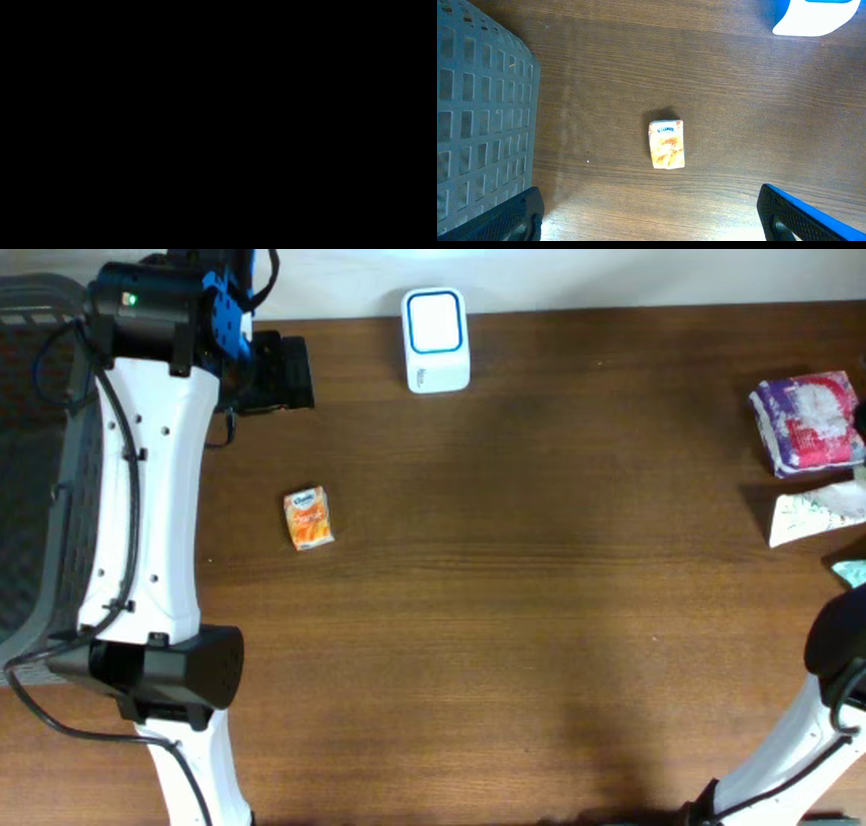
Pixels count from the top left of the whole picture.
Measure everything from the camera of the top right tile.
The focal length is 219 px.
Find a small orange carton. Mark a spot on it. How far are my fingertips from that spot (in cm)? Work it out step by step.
Where the fingertips would meet: pixel (649, 197), depth ≈ 9.5 cm
Small orange carton: pixel (666, 143), depth ≈ 34.7 cm
Forward = object depth − fingertip depth = 34.7 − 9.5 = 25.2 cm
Right of the fingertips ≈ 2.4 cm
Down from the fingertips ≈ 0.2 cm
Distance = √(forward² + right² + down²) = √(25.2² + 2.4² + 0.2²) = 25.3 cm
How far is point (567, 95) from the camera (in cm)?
37.5
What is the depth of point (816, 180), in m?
0.367
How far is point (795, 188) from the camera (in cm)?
36.9
